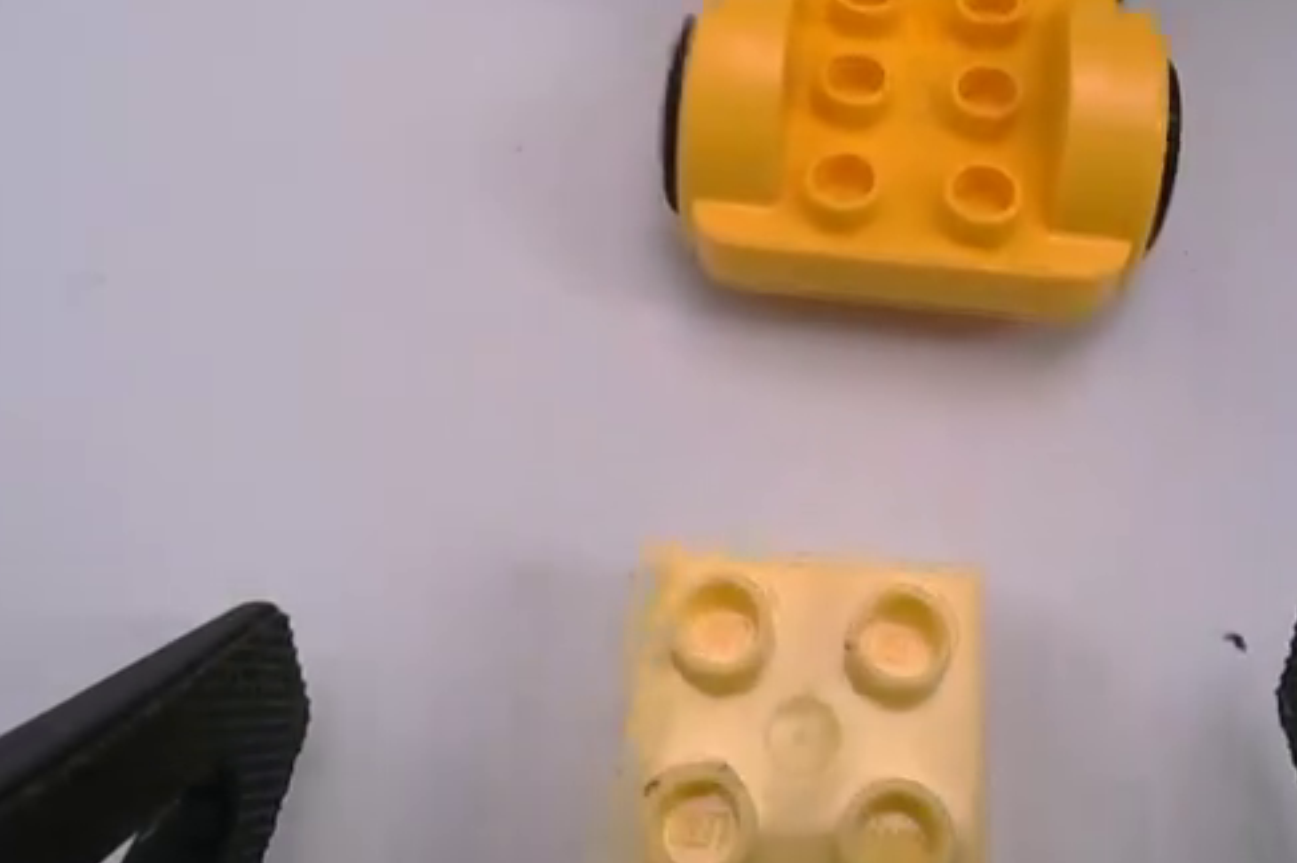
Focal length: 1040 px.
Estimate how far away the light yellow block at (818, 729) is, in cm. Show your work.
Physical size ~ 3.1 cm
Edge pixels: (629, 729), (981, 729)
Size in the image = 981 - 629 = 352 px
Depth = focal length * physical size / size in the image = 1040 * 3.1 / 352 = 9.2 cm
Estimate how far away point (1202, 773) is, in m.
0.107
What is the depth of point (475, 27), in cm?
16.6
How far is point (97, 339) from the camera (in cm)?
13.5
